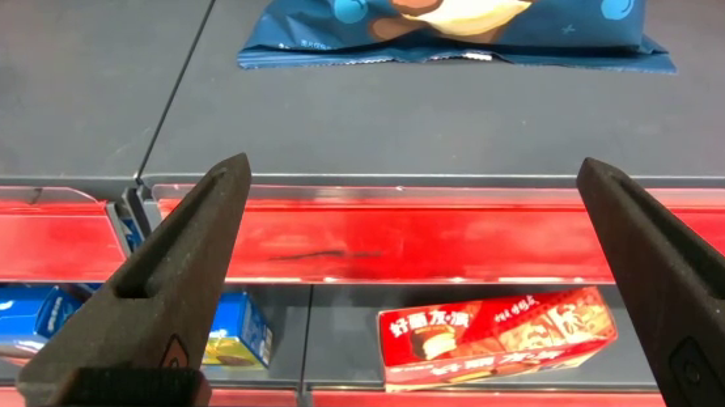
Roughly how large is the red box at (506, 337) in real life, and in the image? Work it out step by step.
True size ≈ 24.0 cm
Endpoints: (383, 352), (614, 325)
Apparent size = √((614 − 383)² + (352 − 325)²) = 233 px
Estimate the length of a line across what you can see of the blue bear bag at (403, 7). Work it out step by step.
True size ≈ 17.5 cm
Endpoints: (269, 6), (644, 9)
Apparent size = √((644 − 269)² + (9 − 6)²) = 375 px
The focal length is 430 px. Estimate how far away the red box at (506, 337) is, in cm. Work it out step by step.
Distance from the camera = focal length × true size ÷ apparent size = 430 × 24.0 ÷ 233 = 44.3 cm
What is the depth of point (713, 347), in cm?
7.1
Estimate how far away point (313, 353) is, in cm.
52.2
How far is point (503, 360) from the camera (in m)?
0.444
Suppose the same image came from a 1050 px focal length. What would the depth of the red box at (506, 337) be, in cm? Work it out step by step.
Distance from the camera = focal length × true size ÷ apparent size = 1050 × 24.0 ÷ 233 = 108.2 cm
